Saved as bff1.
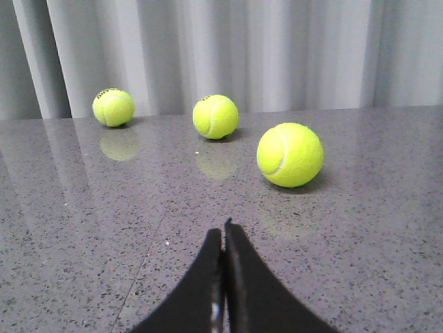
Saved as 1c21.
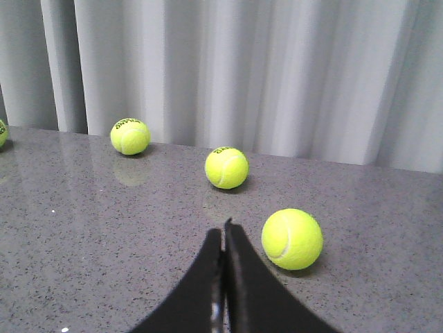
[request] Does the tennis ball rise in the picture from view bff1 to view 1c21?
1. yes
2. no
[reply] 2
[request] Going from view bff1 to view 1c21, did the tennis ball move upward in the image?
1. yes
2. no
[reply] 2
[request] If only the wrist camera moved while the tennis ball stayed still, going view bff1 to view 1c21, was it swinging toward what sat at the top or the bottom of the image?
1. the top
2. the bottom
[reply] 1
